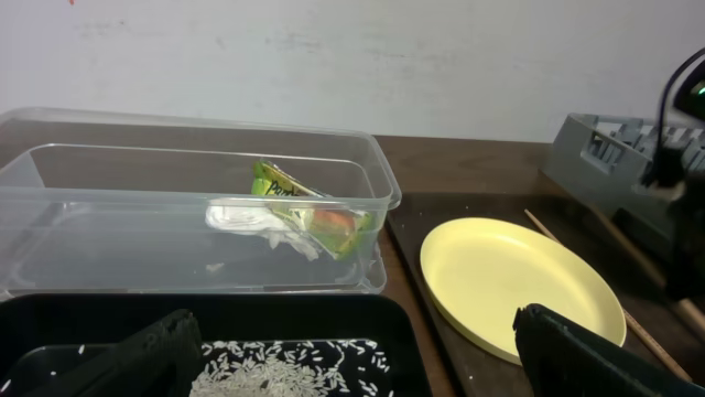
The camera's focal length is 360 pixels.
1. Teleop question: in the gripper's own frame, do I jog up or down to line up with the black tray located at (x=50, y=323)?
down
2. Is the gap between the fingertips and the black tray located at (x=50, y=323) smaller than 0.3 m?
yes
